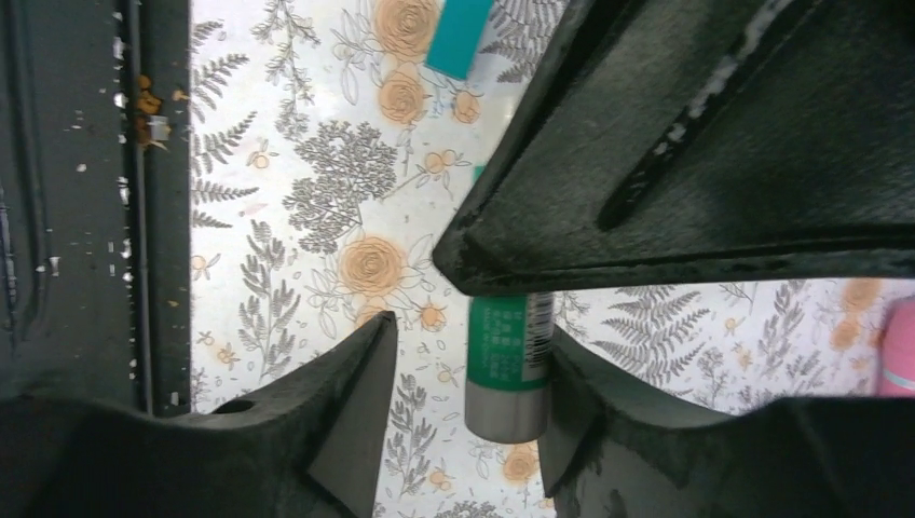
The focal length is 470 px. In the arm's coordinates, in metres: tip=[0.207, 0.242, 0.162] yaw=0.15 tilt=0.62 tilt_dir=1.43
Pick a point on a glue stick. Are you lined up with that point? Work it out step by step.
Glue stick: pixel (507, 362)
Where the gripper would land if lowered vertically: (459, 321)
Offset right in the image ≈ 0.001 m
Offset up in the image ≈ 0.012 m (measured in the arm's xy plane; from this camera angle, the point appears below the landing spot)
Image right, in the arm's axes = (cos(yaw), sin(yaw)) = (cos(0.15), sin(0.15)) = (0.989, 0.149)
Image up, in the arm's axes = (-sin(yaw), cos(yaw)) = (-0.149, 0.989)
Move = offset right × image right + offset up × image up = 0.001 × (0.989, 0.149) + 0.012 × (-0.149, 0.989) = (-0.001, 0.012) m
Target = tip + move = (0.207, 0.242) + (-0.001, 0.012) = (0.206, 0.254) m
Length of the move = √((-0.001)² + 0.012²) = 0.012 m
Lined up (within 0.02 m)? 0.012 < 0.02, so yes
